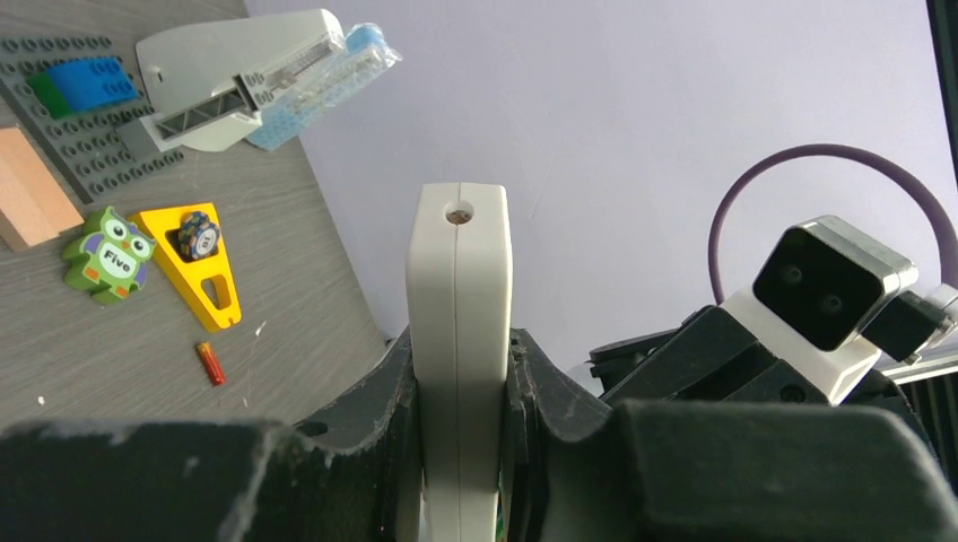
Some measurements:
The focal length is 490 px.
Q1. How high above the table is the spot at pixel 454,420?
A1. Its height is 320 mm.

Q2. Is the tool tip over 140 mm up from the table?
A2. Yep

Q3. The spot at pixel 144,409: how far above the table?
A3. Its height is 0 mm.

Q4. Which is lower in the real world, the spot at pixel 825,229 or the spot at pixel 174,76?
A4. It's the spot at pixel 174,76.

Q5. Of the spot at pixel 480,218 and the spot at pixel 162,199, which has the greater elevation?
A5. The spot at pixel 480,218 is higher.

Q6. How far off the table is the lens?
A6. The camera is at 355 mm.

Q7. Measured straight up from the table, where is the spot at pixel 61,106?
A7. Its height is 23 mm.

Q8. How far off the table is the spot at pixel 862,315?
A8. It's 451 mm up.

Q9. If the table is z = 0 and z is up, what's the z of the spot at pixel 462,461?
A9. It's 316 mm up.

